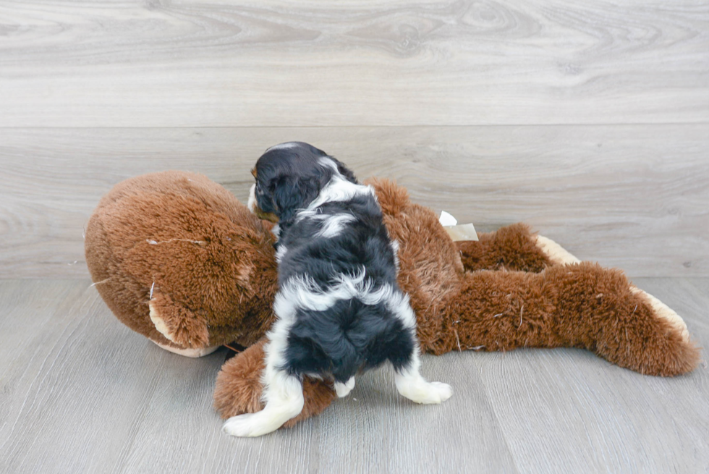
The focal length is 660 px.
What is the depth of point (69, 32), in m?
0.885
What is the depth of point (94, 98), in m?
0.908
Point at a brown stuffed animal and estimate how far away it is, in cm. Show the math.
Pixel: (450, 284)
Edge pixels: (90, 258), (680, 319)
Apparent span = sqrt((680 - 90)^2 + (319 - 258)^2) = 593 px
Real span ≈ 67.4 cm
Distance = focal length * real span / apparent span = 660 * 67.4 / 593 = 75.0 cm
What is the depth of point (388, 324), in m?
0.652
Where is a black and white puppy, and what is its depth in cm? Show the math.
Pixel: (330, 287)
Edge pixels: (310, 146), (343, 396)
Apparent span = sqrt((343 - 310)^2 + (396 - 146)^2) = 252 px
Real span ≈ 25.3 cm
Distance = focal length * real span / apparent span = 660 * 25.3 / 252 = 66.3 cm
